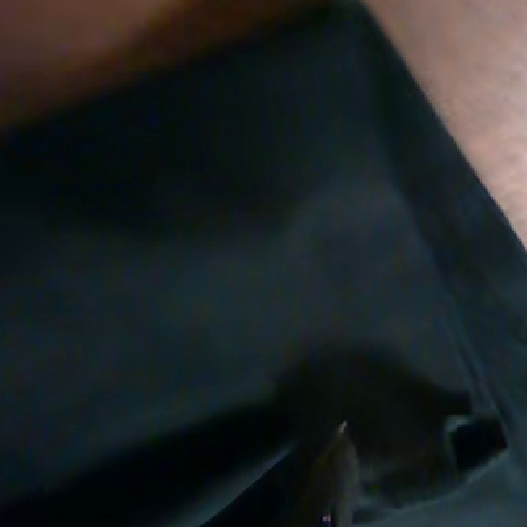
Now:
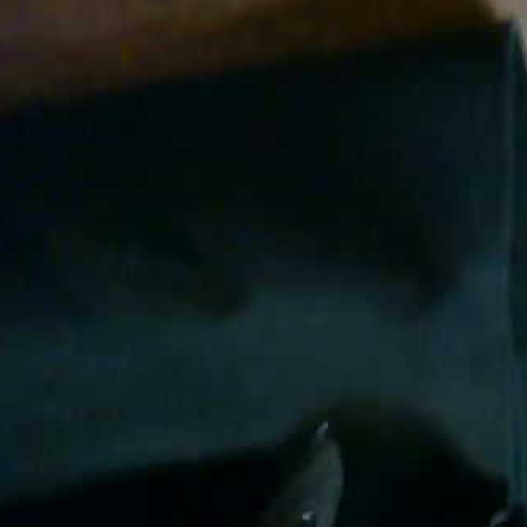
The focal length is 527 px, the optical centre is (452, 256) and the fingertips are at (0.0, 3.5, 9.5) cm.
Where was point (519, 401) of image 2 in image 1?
[460, 317]
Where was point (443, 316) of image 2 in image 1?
[361, 246]
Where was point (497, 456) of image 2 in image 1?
[453, 374]
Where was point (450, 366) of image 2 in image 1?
[391, 292]
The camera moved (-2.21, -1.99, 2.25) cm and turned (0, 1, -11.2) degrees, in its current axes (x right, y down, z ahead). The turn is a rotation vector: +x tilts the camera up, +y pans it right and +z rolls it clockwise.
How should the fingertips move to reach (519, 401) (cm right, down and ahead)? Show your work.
Same point in image 1: (460, 317)
Lens distortion: small
Without the rotation = (460, 317) rotated by (0, -1, 11.2) degrees = (439, 317)
Disparity in y = 317 - 401 = -84 px
Pixels from centre = 317 - 256 = 61 px
Depth = (focal length * move down - pixels from centre * move ahead) / disparity = (527 * (-1.99) - 61 * 2.25) / (-84) = (-1048.73 - 137.25) / (-84) = -1185.98 / (-84) = 14.1 cm
Right of the camera = (x - centre x) * depth / focal length = (519 - 452) * 14.1 / 527 = 1.8 cm
Down from the camera = (y - centre y) * depth / focal length = (401 - 256) * 14.1 / 527 = 3.9 cm
From the fingertips = (right, down, depth) - fingertips = (1.8, 3.9, 14.1) - (0.0, 3.5, 9.5) = (1.8, 0.4, 4.6) cm
Between the fingers? no
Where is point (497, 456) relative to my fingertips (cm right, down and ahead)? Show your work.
Same point in image 1: (453, 374)
Lens distortion: small
Without the rotation = (453, 374) rotated by (0, -1, 11.2) degrees = (421, 371)
Disparity in y = 371 - 456 = -85 px
Pixels from centre = 371 - 256 = 115 px
Depth = (focal length * move down - pixels from centre * move ahead) / disparity = (527 * (-1.99) - 115 * 2.25) / (-85) = (-1048.73 - 258.75) / (-85) = -1307.48 / (-85) = 15.4 cm
Right of the camera = (x - centre x) * depth / focal length = (497 - 452) * 15.4 / 527 = 1.3 cm
Down from the camera = (y - centre y) * depth / focal length = (456 - 256) * 15.4 / 527 = 5.8 cm
From the fingertips = (right, down, depth) - fingertips = (1.3, 5.8, 15.4) - (0.0, 3.5, 9.5) = (1.3, 2.3, 5.9) cm
Between the fingers? no
